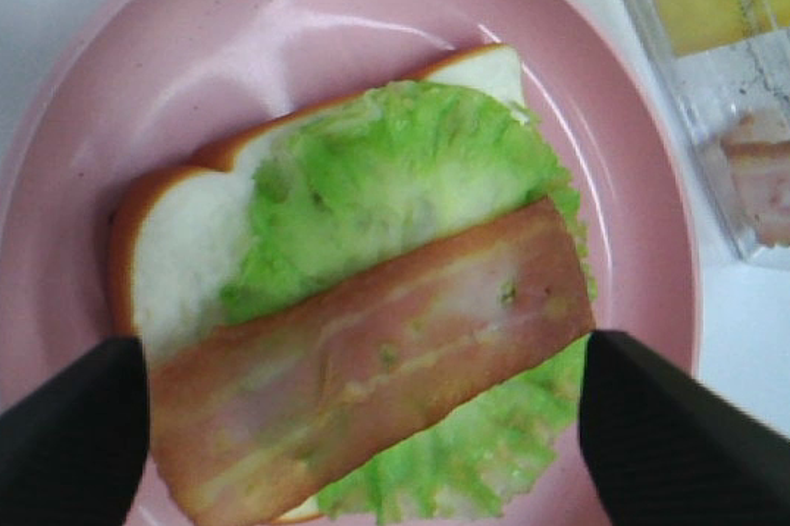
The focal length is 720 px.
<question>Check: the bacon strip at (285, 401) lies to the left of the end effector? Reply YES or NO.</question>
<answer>YES.</answer>
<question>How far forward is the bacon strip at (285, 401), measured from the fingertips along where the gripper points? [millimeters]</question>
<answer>38 millimeters.</answer>
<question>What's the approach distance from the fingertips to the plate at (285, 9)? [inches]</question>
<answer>4.0 inches.</answer>
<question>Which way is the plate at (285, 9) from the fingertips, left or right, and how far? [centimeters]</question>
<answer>Left: 2.0 centimeters.</answer>
